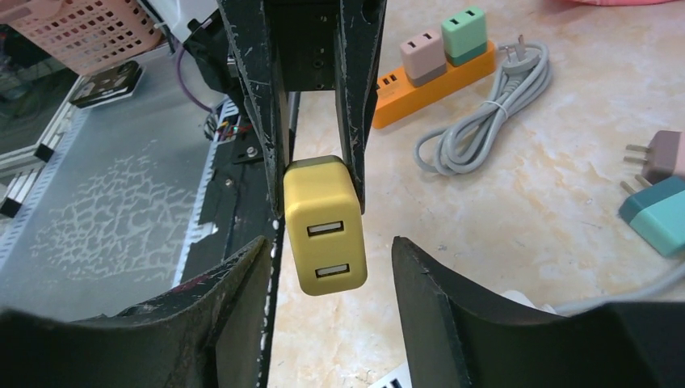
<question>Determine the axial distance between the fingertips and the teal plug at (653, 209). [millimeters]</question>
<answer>About 73 mm</answer>
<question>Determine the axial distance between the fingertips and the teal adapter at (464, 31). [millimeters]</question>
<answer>About 276 mm</answer>
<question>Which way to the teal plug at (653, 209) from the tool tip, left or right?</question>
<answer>Right</answer>
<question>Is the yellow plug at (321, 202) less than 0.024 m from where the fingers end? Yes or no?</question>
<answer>No</answer>
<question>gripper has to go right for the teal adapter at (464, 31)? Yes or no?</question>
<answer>Yes</answer>
